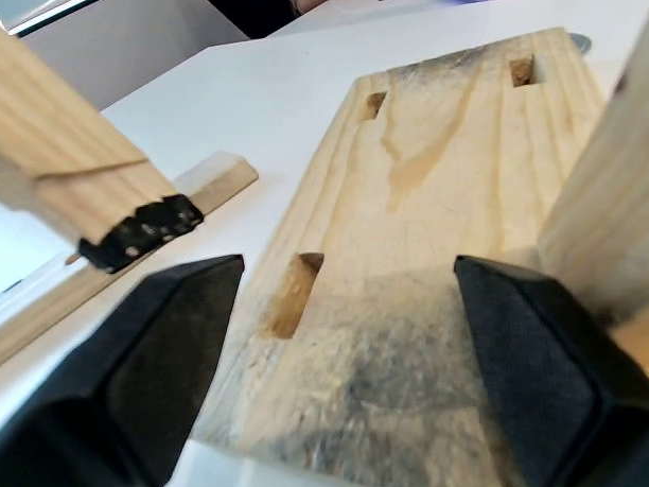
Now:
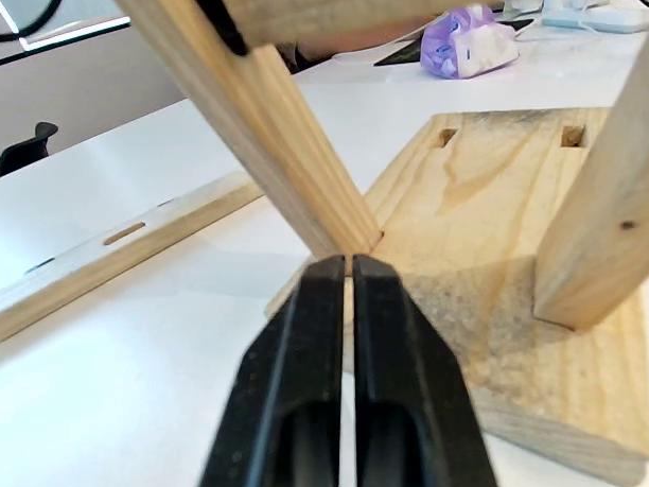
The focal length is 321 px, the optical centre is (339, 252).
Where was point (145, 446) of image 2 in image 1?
out of view
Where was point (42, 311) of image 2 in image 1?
[1, 356]
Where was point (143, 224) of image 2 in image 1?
hidden
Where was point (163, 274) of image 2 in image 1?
hidden
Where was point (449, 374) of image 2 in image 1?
on the gripper
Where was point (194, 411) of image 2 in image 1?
out of view
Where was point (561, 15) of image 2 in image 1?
out of view
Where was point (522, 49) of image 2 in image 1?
out of view
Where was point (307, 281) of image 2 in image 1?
on the gripper
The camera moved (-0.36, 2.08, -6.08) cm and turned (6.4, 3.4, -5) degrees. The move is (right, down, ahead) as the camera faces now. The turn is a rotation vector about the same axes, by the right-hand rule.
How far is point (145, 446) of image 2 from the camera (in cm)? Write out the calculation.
In image 1: out of view, so can't triangulate
Depth by eye ≈ 13.7 cm
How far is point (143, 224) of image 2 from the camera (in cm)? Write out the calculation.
In image 1: hidden, so can't triangulate
Depth by eye ≈ 27.0 cm
